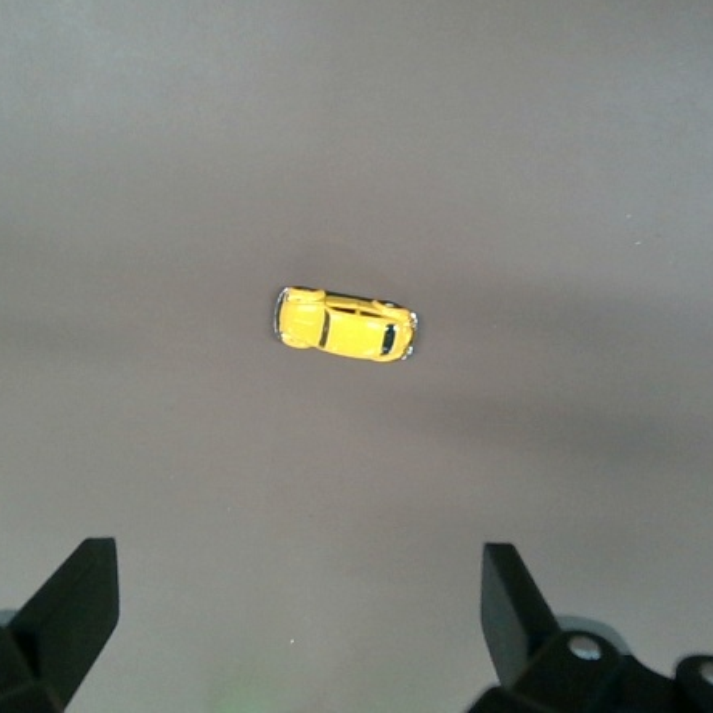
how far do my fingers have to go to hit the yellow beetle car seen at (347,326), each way Right 1.5 centimeters, up 2.6 centimeters, forward 31.1 centimeters
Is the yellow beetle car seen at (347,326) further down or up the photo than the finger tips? Up
